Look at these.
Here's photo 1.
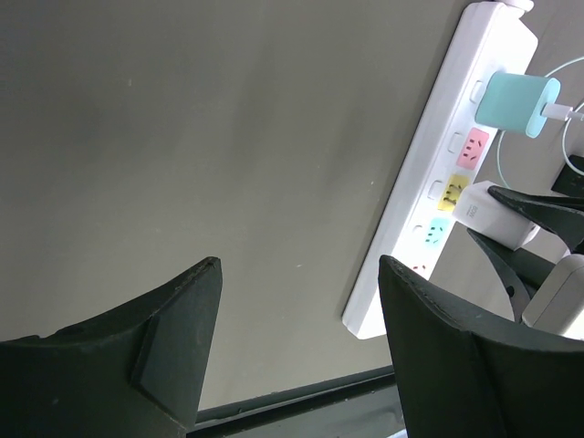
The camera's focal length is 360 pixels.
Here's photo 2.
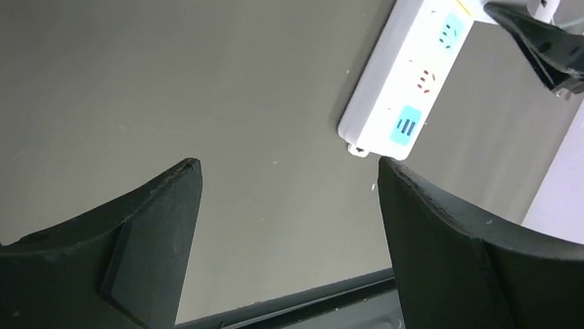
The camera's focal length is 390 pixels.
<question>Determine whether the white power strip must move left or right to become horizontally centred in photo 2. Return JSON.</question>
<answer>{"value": "left"}</answer>
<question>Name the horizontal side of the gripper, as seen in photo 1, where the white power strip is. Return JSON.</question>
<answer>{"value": "right"}</answer>
